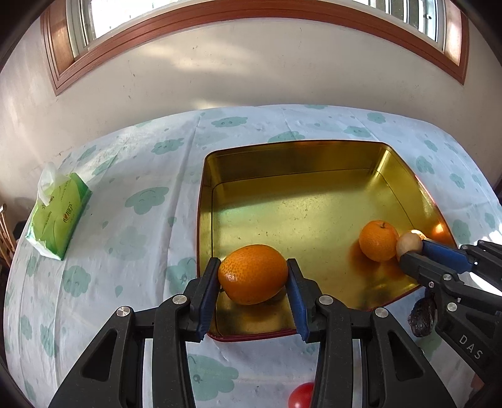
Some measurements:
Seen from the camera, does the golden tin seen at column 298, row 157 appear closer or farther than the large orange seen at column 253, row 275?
Farther.
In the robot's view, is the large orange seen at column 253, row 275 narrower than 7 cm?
Yes.
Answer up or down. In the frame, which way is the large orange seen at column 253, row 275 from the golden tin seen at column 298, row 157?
Down.
